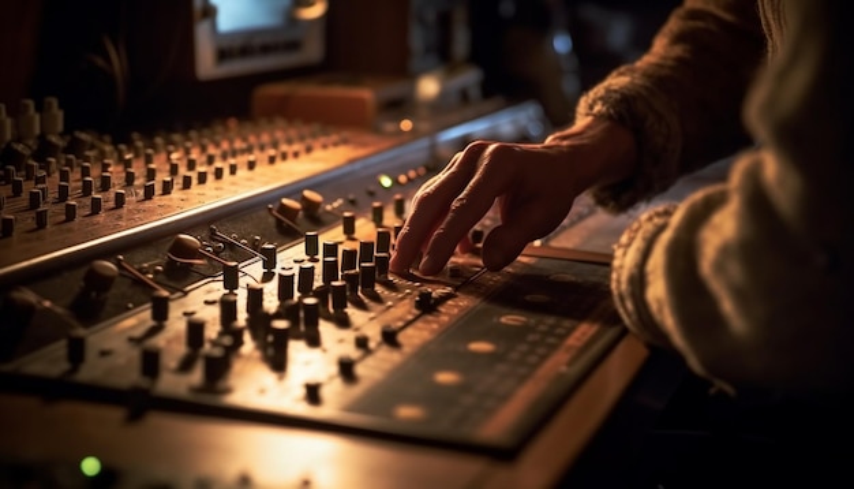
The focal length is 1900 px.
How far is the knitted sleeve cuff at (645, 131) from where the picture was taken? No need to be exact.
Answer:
Around 1478 millimeters
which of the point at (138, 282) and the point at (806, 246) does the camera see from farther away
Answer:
The point at (138, 282)
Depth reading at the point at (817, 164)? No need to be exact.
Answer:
Around 975 millimeters
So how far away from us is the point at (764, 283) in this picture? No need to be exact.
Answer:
Around 995 millimeters
